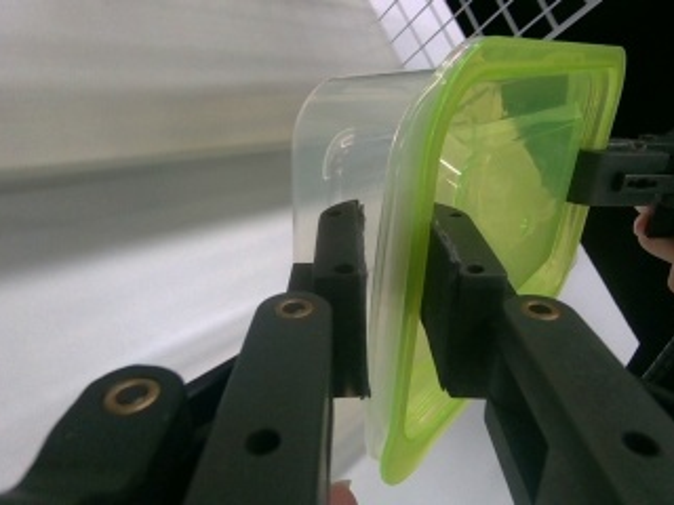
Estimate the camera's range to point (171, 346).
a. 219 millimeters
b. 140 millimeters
a. 219 millimeters
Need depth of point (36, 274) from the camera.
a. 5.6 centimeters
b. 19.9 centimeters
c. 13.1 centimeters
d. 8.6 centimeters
b. 19.9 centimeters
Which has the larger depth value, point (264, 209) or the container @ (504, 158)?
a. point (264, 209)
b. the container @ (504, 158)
a. point (264, 209)
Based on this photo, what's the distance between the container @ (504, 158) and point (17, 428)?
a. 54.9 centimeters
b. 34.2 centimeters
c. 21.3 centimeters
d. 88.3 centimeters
c. 21.3 centimeters
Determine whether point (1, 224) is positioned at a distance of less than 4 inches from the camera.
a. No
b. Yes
a. No
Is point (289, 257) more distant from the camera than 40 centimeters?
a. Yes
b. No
b. No
